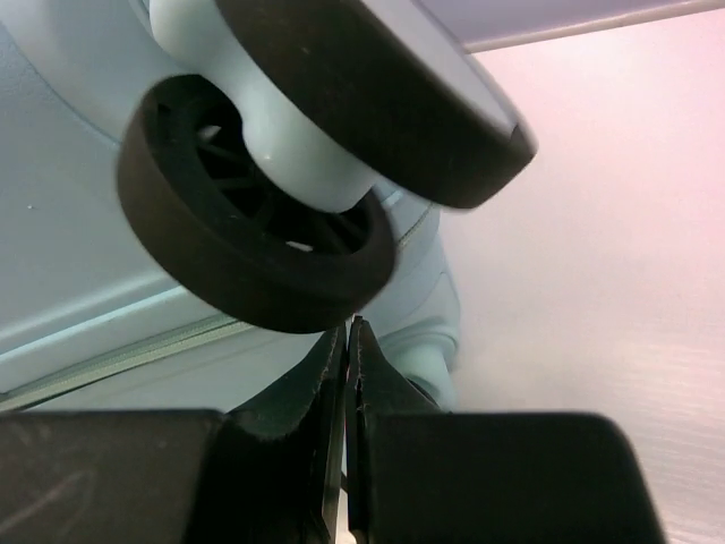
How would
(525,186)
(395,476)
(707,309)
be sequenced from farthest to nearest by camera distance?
1. (525,186)
2. (707,309)
3. (395,476)

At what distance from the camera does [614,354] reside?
0.724 ft

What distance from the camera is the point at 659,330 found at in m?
0.219

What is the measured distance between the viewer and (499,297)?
26.4 cm

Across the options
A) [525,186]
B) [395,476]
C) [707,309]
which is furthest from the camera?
[525,186]

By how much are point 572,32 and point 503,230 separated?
0.231m

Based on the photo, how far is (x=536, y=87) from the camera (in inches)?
14.39

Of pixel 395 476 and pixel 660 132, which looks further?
pixel 660 132

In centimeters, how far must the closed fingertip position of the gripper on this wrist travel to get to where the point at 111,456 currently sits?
11.9

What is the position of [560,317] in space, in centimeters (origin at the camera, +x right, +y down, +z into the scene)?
(10.6, 2.3, 24.3)

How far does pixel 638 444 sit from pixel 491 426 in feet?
0.676

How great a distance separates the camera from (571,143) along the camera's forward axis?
314 millimetres

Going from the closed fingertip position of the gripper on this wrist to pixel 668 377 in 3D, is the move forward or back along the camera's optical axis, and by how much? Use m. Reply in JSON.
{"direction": "forward", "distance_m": 0.056}

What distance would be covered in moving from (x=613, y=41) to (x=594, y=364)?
29.0cm

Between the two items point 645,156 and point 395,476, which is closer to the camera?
point 395,476

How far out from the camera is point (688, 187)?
0.259 meters

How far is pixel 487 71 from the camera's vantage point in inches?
15.99

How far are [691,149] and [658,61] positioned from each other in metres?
0.100

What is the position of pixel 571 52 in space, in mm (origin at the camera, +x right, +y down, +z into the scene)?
(175, -189, 376)

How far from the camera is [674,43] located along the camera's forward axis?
13.18 inches

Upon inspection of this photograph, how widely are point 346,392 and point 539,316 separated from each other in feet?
0.600

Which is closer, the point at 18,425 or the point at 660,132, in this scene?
the point at 18,425

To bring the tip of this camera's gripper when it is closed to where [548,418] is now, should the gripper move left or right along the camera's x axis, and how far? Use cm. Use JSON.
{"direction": "right", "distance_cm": 1.9}

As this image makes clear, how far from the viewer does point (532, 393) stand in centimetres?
22.4

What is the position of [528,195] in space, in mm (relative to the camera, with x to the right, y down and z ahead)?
(110, -54, 301)

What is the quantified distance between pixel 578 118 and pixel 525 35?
143 millimetres

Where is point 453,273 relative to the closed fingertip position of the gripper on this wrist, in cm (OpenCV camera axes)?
(6.2, -2.0, 13.7)
